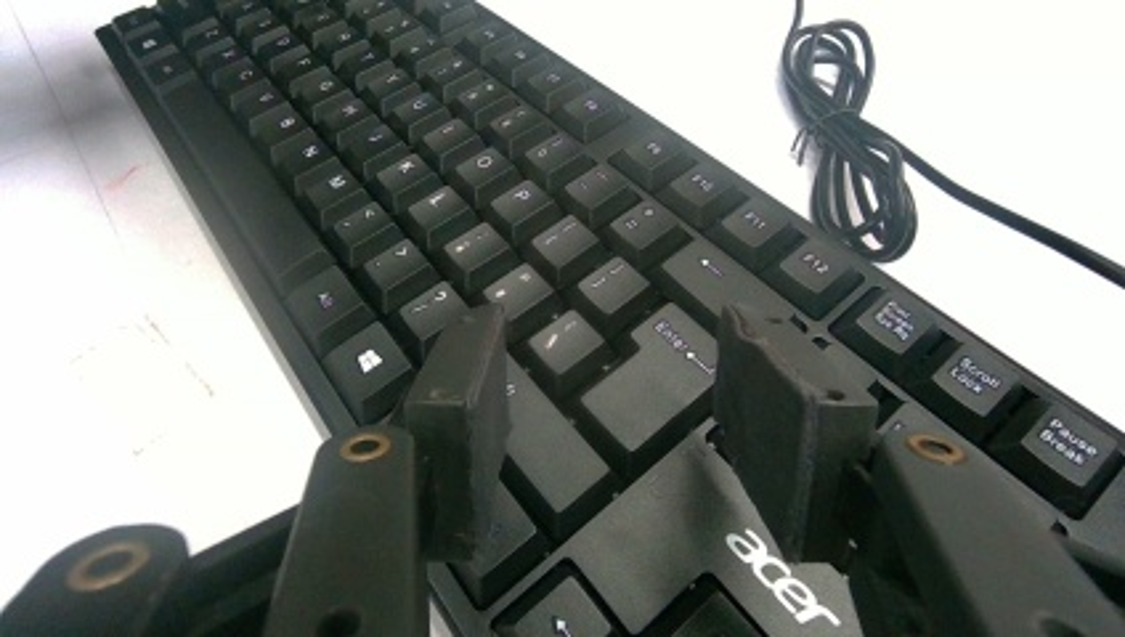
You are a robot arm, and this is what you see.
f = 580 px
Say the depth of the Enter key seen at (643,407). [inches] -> 4.9 inches
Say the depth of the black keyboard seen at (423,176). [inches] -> 6.6 inches
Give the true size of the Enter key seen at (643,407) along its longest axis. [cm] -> 3.6 centimetres
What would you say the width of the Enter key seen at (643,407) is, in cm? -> 1.9 centimetres
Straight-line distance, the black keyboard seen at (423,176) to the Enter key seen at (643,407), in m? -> 0.095 metres
